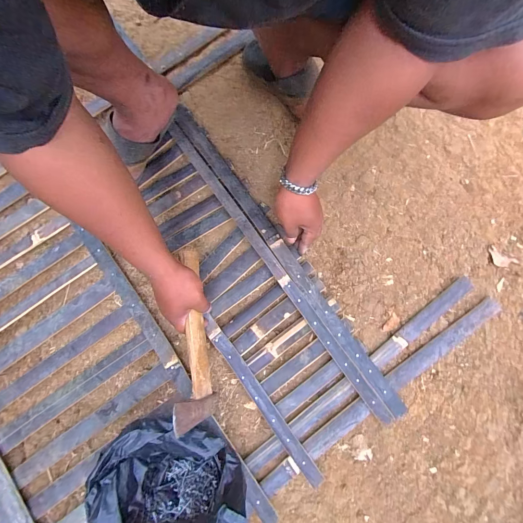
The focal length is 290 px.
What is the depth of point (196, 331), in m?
0.44
